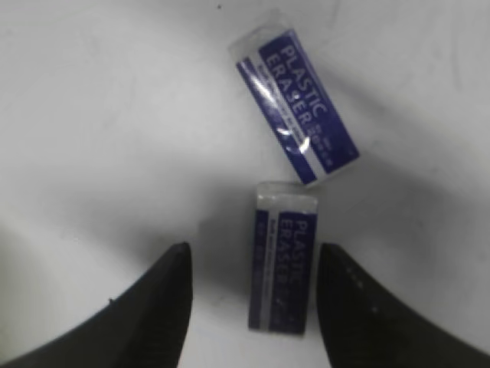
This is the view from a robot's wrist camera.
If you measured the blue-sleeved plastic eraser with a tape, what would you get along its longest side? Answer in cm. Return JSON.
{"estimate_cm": 5.0}
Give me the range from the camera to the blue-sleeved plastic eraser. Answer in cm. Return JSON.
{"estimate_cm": 12.4}
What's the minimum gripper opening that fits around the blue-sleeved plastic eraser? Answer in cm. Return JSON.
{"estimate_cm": 2.0}
